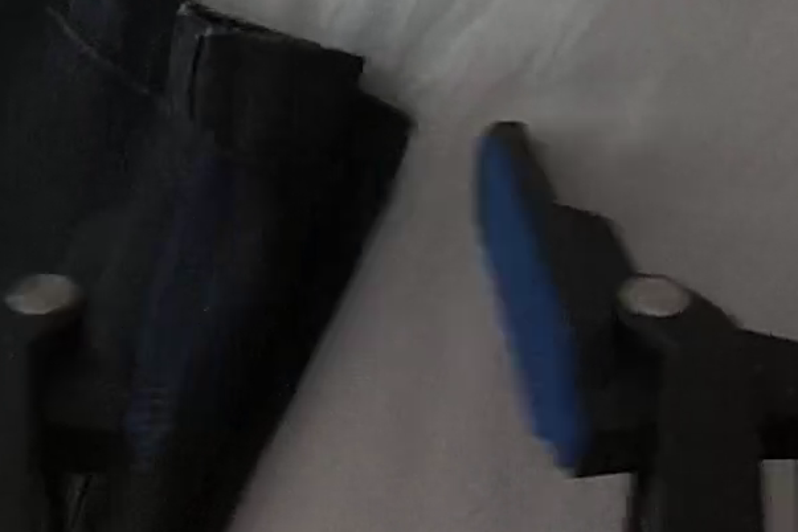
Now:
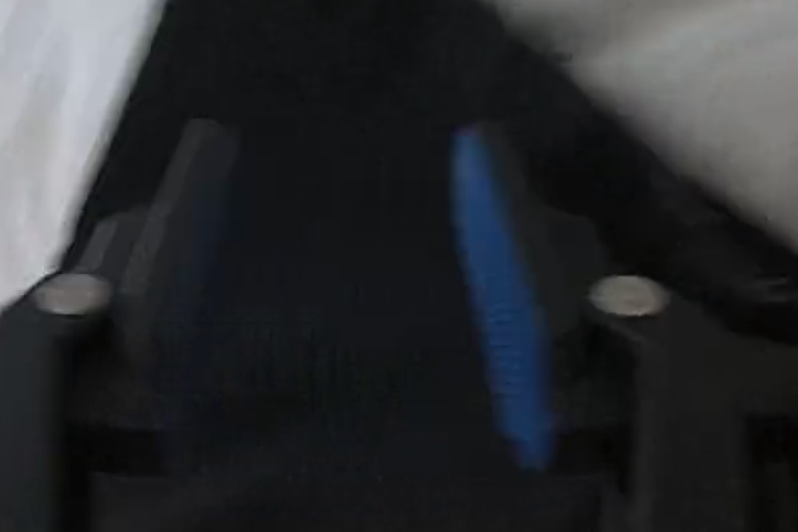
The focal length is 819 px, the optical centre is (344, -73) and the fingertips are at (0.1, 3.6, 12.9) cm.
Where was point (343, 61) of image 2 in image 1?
[12, 5]
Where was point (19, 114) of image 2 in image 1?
out of view
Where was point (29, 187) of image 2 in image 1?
out of view
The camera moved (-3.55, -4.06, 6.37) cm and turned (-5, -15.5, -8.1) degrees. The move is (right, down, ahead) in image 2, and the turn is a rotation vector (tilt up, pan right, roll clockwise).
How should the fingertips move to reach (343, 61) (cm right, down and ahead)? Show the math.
Same point in image 1: (12, 5)
Lens distortion: large, but it mostly cancels out here
Corrected for the turn = (12, 5) rotated by (5, 15.5, 8.1) degrees = (248, -99)
Shift in y = -99 - 61 = -160 px
Pixels from centre = -99 - (-73) = -26 px
Depth = (focal length * move down - pixels from centre * move ahead) / shift = (819 * (-4.06) - (-26) * 6.37) / (-160) = (-3325.14 - (-165.62)) / (-160) = -3159.52 / (-160) = 19.7 cm
Right of the camera = (x - centre x) * depth / focal length = (343 - 344) * 19.7 / 819 = 0.0 cm
Down from the camera = (y - centre y) * depth / focal length = (61 - (-73)) * 19.7 / 819 = 3.2 cm
From the fingertips = (right, down, depth) - fingertips = (0.0, 3.2, 19.7) - (0.1, 3.6, 12.9) = (-0.1, -0.4, 6.8) cm
Between the fingers? no
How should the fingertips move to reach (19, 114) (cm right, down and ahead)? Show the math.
Same point in image 1: out of view, so can't triangulate
Depth: about 33.5 cm
Right of the camera: about -14.4 cm
Down from the camera: about 8.3 cm
From the fingertips = (right, down, depth) - fingertips = (-14.4, 8.3, 33.5) - (0.1, 3.6, 12.9) = (-14.5, 4.7, 20.6) cm
Between the fingers? no
